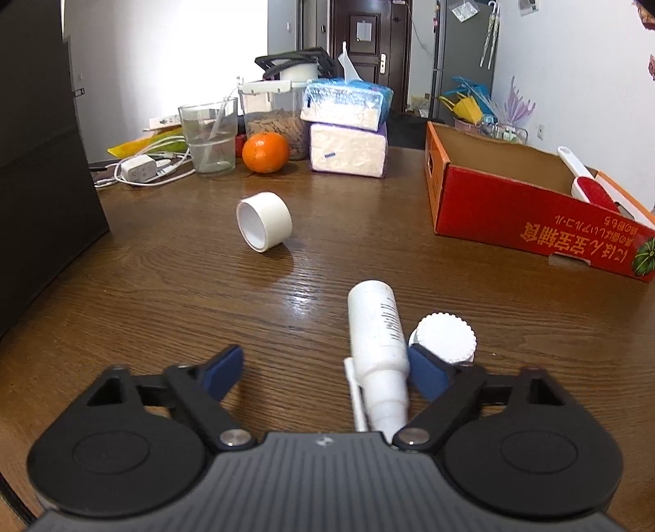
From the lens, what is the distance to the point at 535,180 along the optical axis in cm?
40.1

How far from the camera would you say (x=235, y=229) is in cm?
28.2

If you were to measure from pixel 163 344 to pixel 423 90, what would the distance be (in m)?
4.728

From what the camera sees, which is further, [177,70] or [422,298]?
[177,70]

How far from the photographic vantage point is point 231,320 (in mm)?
193

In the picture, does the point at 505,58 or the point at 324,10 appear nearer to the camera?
the point at 505,58

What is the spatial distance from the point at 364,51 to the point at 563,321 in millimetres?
4721

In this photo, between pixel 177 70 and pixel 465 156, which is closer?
pixel 465 156

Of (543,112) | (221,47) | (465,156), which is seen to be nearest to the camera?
(465,156)

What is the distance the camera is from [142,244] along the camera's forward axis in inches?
10.36

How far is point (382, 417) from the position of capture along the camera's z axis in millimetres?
118

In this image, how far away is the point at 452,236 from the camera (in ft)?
0.905

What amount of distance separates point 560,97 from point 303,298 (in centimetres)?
183.9

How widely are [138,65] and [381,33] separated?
325.5 centimetres

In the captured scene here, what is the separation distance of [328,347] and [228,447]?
12.4 cm

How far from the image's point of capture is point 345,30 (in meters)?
3.413

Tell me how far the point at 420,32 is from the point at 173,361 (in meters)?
4.827

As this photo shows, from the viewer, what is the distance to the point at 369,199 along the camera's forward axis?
1.100 ft

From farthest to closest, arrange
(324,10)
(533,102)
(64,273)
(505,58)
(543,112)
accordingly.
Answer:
(324,10) > (505,58) > (533,102) > (543,112) > (64,273)

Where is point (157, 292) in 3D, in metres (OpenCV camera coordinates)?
(-0.130, 0.015, 0.211)

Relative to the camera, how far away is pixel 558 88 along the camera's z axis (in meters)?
1.080

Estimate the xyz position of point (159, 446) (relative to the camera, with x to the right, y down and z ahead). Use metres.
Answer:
(-0.035, 0.037, 0.050)

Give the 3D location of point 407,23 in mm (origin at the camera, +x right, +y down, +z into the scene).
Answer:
(1156, -3544, 3160)
